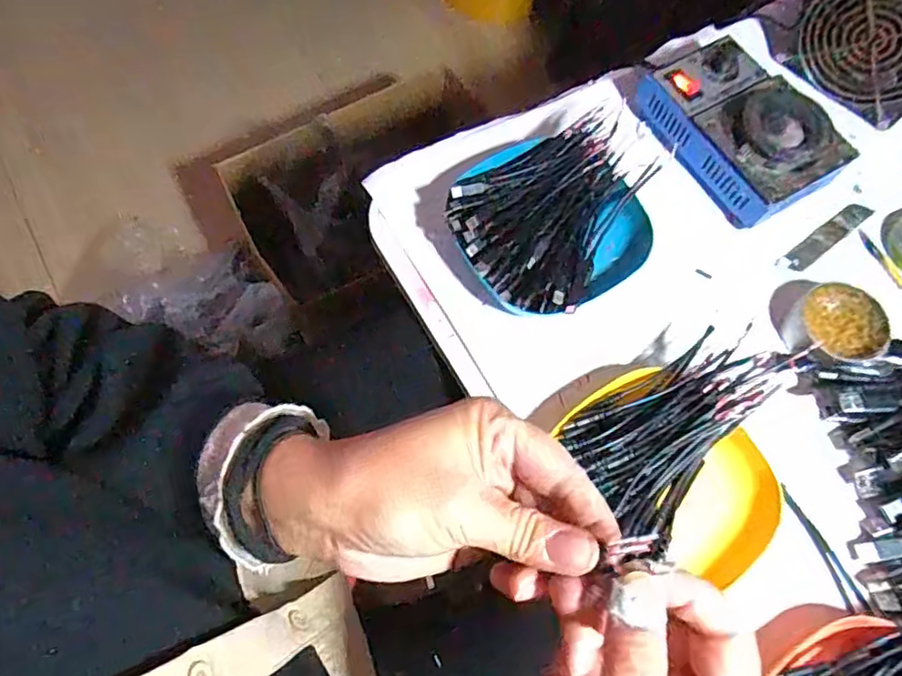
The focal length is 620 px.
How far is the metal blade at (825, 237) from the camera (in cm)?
50.3
